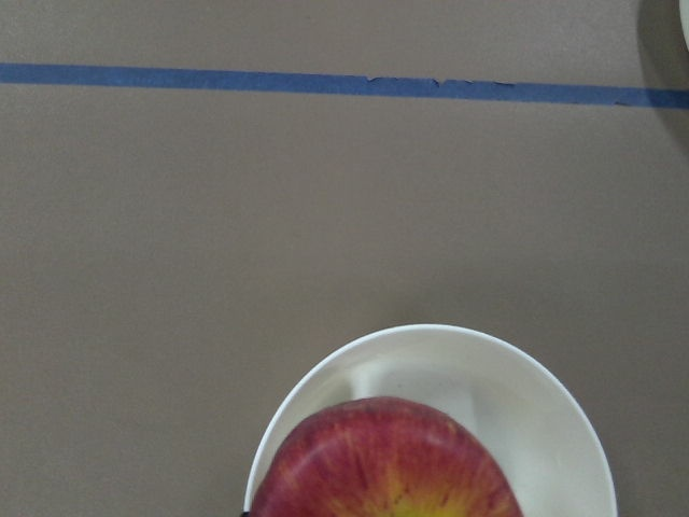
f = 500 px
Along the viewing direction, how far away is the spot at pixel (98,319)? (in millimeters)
209mm
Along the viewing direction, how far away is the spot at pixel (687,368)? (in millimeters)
217mm
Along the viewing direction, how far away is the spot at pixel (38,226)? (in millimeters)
214mm
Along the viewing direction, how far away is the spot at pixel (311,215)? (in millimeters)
220mm
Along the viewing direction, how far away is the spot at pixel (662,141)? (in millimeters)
233mm
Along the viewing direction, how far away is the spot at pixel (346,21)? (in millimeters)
235mm
